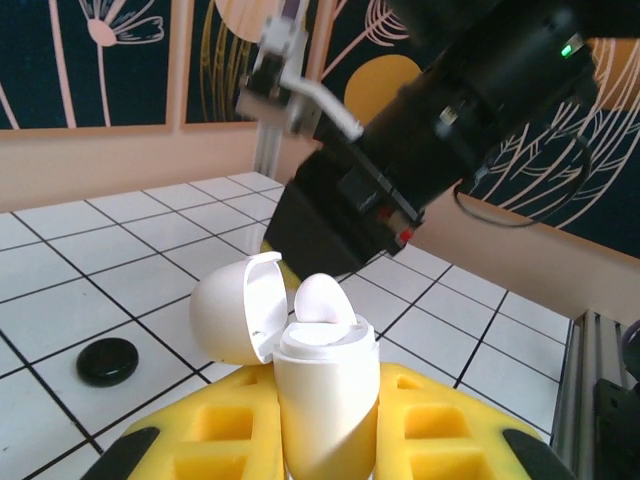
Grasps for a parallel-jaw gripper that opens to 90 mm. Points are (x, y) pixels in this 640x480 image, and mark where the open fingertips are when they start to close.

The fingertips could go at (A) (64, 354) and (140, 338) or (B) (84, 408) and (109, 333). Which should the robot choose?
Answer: B

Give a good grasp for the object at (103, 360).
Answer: [[62, 373], [150, 360]]

